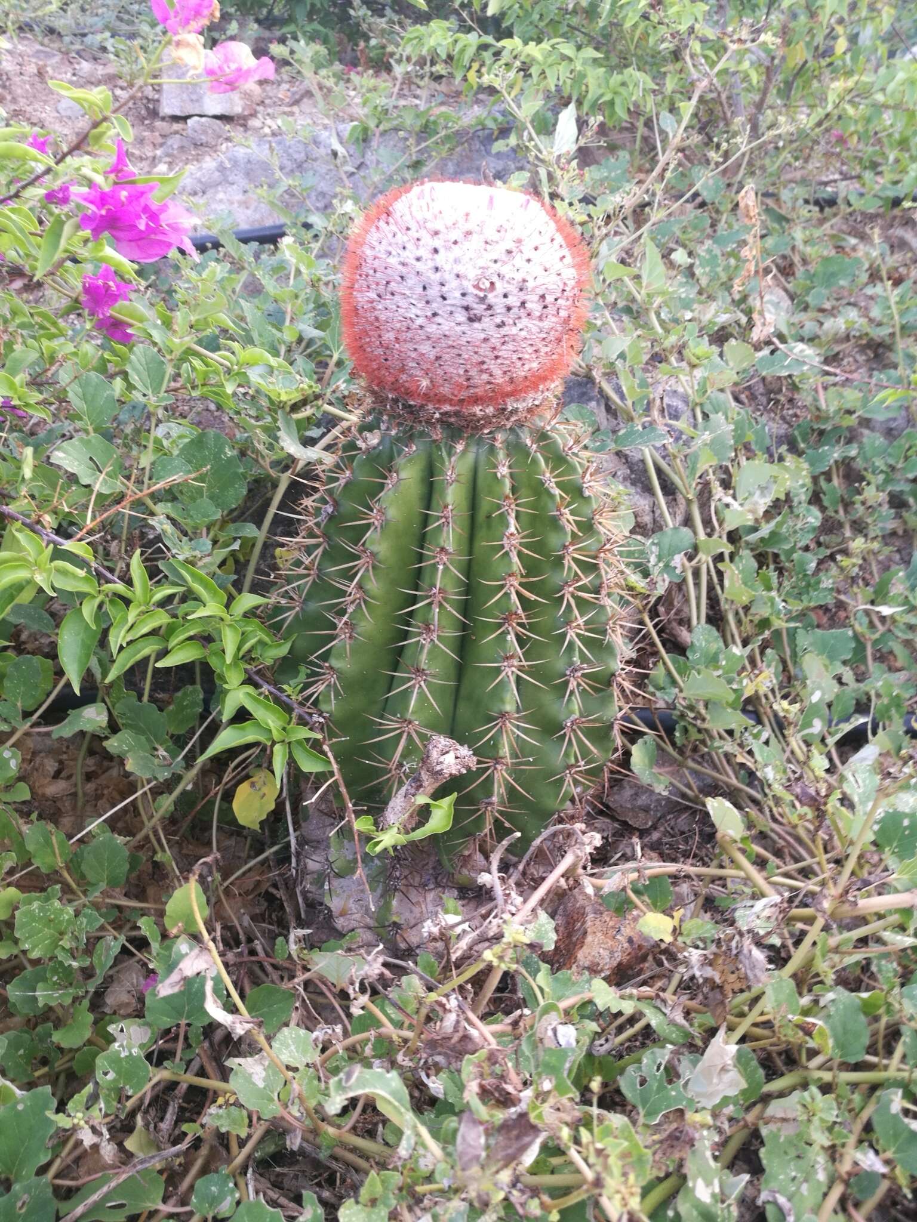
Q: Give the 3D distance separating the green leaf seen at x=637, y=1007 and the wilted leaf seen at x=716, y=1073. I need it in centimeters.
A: About 5.6 centimeters apart.
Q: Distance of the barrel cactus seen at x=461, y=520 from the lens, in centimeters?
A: 64.4 centimeters or so.
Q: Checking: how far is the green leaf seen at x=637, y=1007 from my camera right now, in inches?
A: Close to 22.6 inches.
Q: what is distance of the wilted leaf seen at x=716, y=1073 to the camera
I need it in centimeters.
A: 52.5 centimeters, roughly.
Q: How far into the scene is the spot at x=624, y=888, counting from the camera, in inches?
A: Its depth is about 24.7 inches.
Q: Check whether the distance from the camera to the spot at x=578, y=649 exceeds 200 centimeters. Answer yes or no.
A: No.
